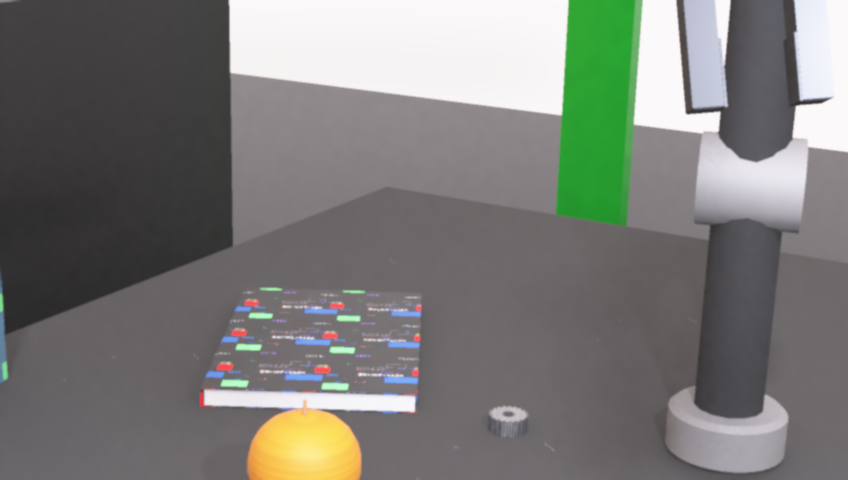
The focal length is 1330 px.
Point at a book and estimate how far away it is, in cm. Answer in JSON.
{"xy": [318, 352], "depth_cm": 103.6}
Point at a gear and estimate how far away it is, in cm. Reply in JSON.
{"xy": [508, 422], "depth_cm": 92.8}
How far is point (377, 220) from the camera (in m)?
1.463
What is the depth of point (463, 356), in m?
1.078
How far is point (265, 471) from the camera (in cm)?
78.5
